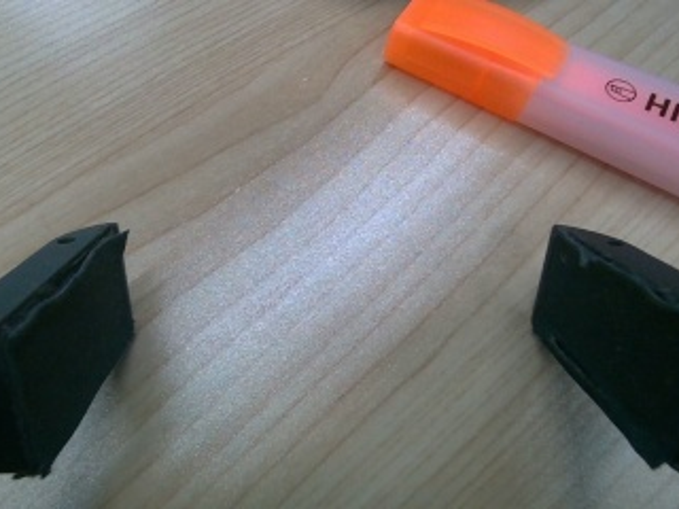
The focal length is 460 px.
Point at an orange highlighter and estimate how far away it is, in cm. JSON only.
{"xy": [660, 132], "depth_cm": 10.4}
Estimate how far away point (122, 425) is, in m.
0.090
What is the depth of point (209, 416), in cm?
9.1
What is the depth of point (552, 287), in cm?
8.6
